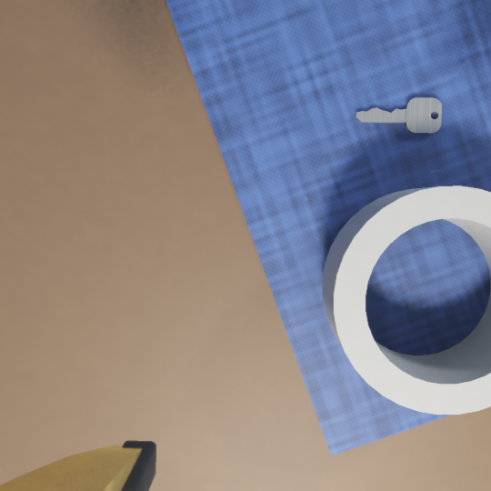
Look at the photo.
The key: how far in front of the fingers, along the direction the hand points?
16.8 centimeters
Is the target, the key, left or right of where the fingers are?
right
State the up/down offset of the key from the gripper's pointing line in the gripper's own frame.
up 10.9 centimeters
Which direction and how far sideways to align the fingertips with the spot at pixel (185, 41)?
left 7.1 centimeters
